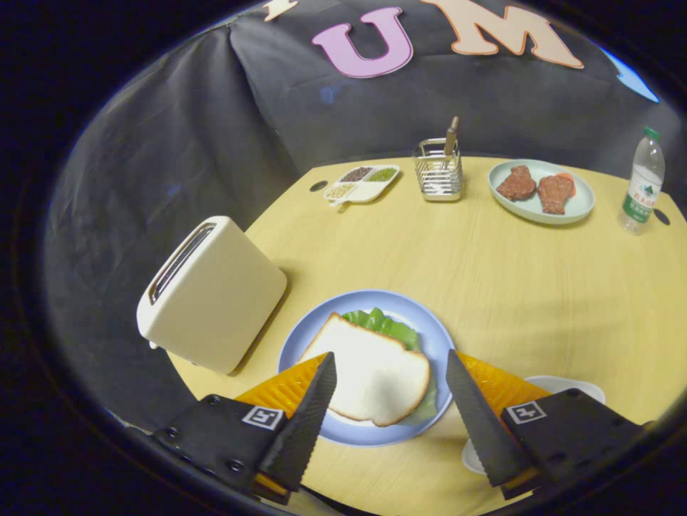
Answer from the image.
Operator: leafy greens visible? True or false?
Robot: true
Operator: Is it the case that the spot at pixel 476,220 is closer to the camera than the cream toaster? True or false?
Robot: false
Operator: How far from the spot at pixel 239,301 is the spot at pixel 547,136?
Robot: 767 millimeters
